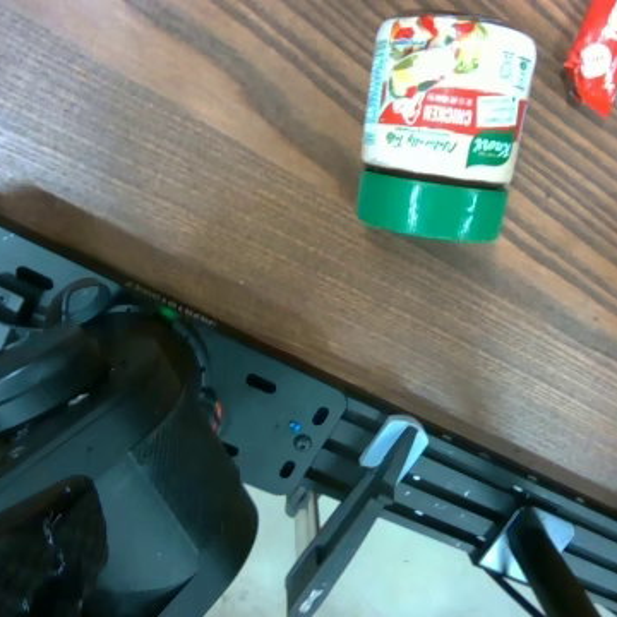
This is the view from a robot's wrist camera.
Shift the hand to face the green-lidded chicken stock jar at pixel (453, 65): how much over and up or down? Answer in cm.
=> 3.0 centimetres to the right and 6.3 centimetres up
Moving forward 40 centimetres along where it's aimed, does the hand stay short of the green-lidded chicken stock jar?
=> No
